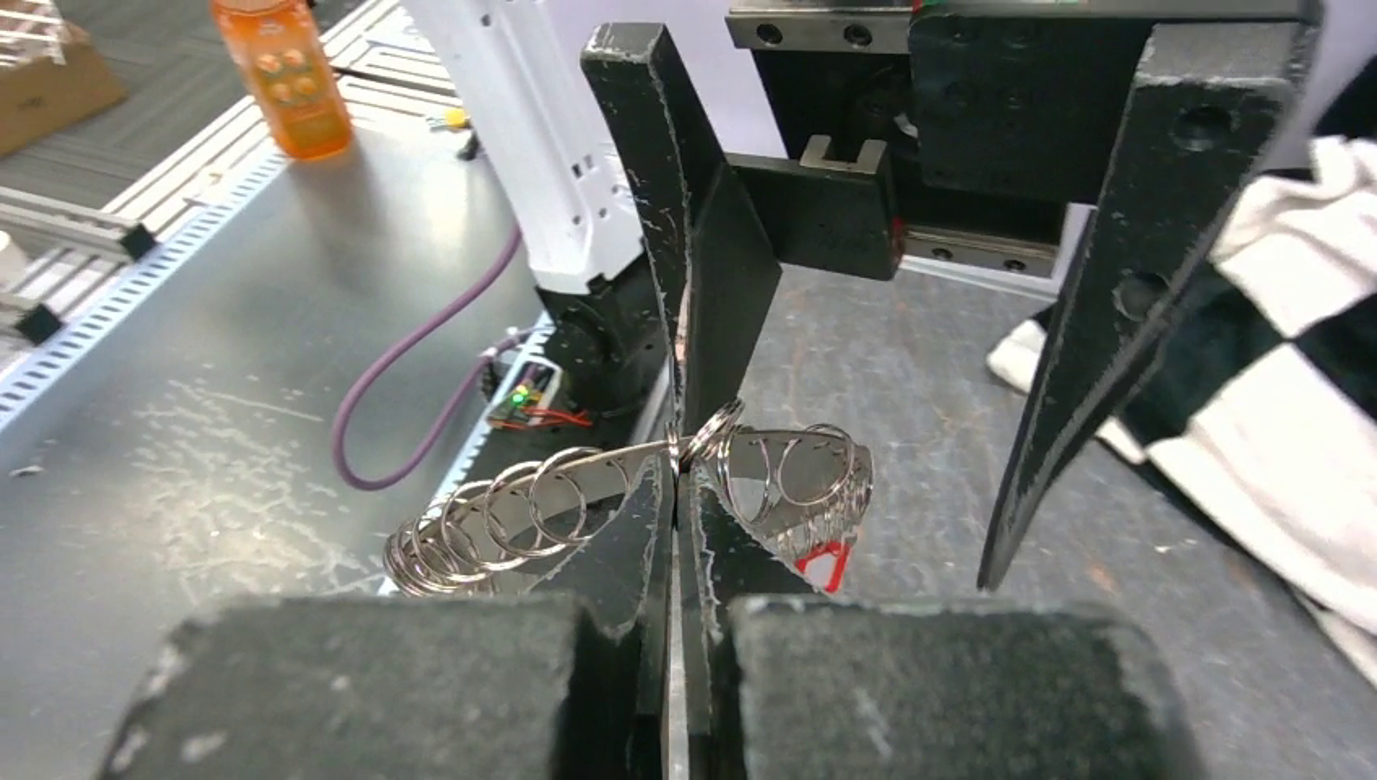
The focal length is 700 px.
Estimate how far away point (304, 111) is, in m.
0.679
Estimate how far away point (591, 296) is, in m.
0.421
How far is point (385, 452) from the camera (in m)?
0.522
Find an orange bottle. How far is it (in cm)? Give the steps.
Pixel: (284, 73)
Endpoints: (247, 88), (326, 60)
Size in pixels = sqrt((326 - 247)^2 + (88 - 60)^2) = 84 px
Real size ≈ 7.8 cm
Distance from the camera = focal length * real size / size in pixels = 700 * 7.8 / 84 = 65.0 cm
